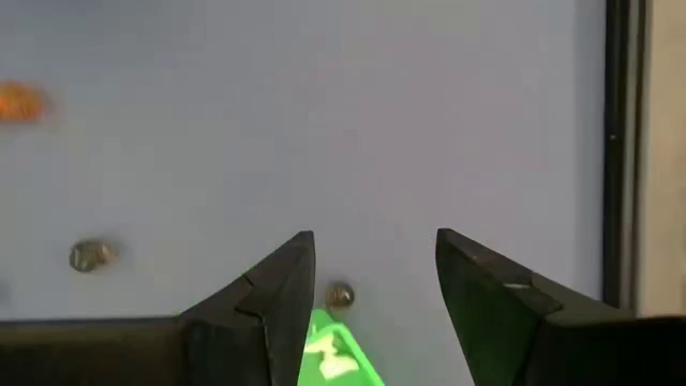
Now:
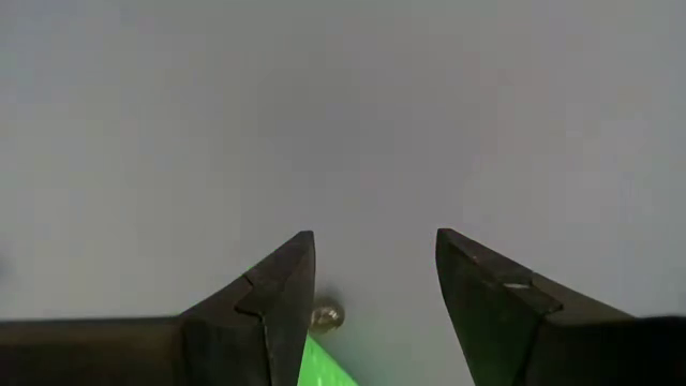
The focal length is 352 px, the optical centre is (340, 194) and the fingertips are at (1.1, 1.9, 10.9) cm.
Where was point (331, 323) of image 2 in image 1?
[345, 300]
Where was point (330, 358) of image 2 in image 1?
[343, 328]
